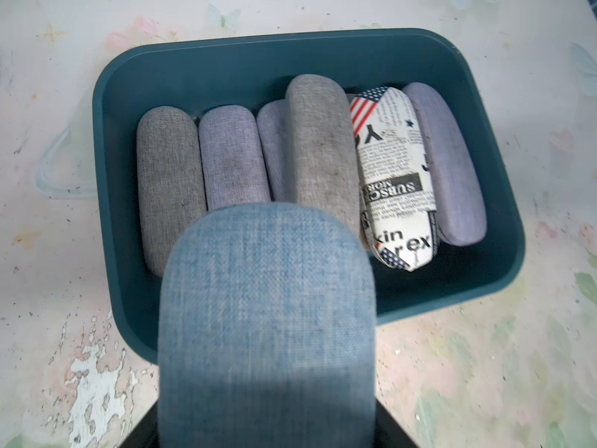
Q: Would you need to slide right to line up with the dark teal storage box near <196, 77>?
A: no
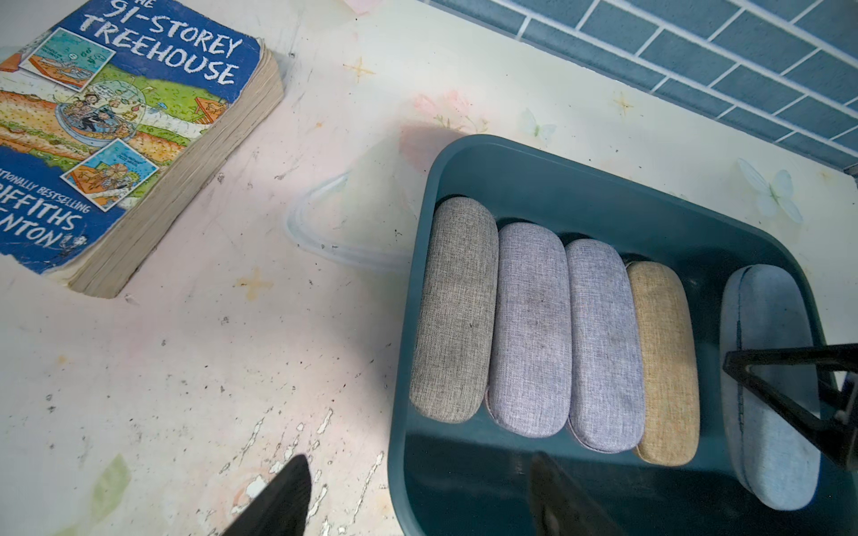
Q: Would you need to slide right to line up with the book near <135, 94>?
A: no
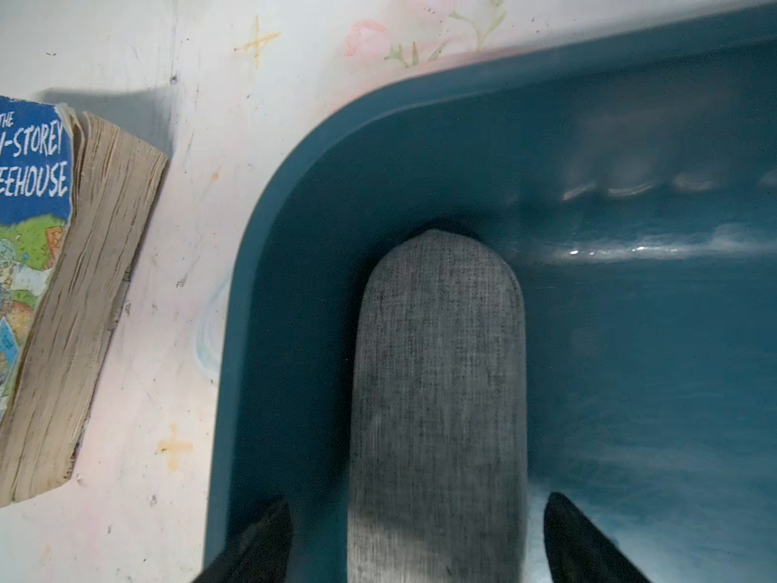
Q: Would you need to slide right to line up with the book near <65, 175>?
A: no
